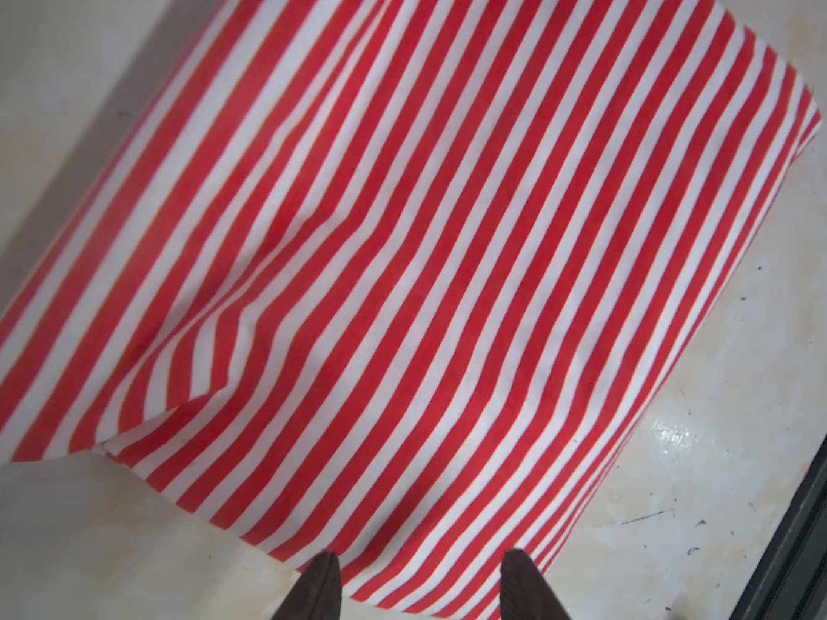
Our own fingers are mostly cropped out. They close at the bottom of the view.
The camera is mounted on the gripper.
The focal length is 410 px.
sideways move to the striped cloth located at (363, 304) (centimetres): 1.5 to the left
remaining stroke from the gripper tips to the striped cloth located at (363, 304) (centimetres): 5.9
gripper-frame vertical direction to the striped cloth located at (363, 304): up
